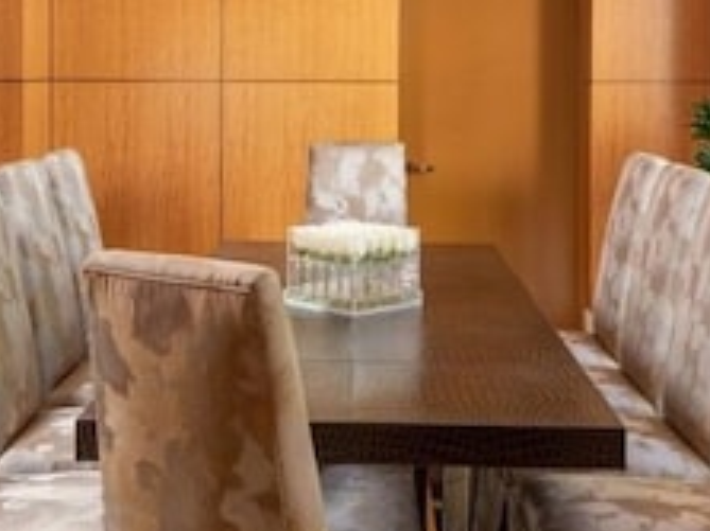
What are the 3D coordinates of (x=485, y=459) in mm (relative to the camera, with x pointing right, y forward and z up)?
(209, 2522, -311)

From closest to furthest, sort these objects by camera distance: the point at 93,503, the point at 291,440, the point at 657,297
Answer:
the point at 291,440, the point at 93,503, the point at 657,297

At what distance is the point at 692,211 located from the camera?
3.86 metres

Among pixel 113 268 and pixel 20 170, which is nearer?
pixel 113 268

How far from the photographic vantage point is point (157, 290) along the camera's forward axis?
2.08m

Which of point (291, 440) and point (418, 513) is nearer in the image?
point (291, 440)

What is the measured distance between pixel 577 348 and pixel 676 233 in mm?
921

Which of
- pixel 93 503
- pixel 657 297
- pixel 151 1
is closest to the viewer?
pixel 93 503

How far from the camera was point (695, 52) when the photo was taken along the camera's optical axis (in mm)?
7081

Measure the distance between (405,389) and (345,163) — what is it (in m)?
3.07

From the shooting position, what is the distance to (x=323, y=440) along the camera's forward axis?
2519mm

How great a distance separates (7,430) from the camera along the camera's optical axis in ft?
11.7

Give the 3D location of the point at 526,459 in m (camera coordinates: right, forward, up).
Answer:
(0.28, 2.52, -0.31)

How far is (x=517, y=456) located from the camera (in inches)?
99.4

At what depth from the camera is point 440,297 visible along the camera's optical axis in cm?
393

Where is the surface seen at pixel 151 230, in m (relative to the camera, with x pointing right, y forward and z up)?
(-0.94, 7.16, 0.16)

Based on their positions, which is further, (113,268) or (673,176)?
(673,176)

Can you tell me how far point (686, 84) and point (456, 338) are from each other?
13.4 ft

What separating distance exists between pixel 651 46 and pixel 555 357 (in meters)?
4.23

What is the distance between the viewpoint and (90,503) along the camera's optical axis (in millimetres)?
3055

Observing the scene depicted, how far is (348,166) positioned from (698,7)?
7.18 ft

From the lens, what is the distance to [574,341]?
16.3 feet

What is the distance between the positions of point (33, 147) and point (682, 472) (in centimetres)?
414
